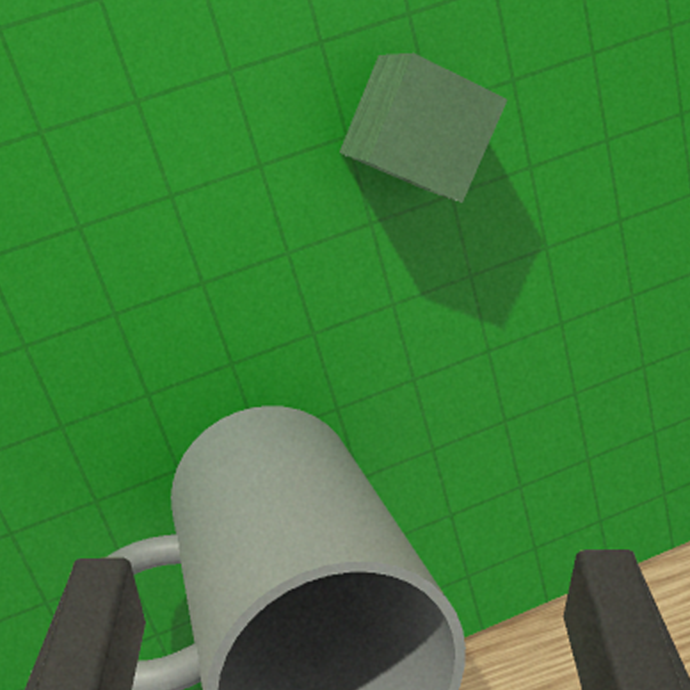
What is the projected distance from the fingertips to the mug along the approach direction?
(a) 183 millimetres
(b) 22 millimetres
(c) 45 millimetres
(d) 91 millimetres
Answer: d
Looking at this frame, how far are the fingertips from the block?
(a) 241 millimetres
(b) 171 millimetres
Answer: b
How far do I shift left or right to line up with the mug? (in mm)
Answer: Left: 6 millimetres.
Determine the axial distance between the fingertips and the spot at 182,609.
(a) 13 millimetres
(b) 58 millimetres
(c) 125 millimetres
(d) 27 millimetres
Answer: c
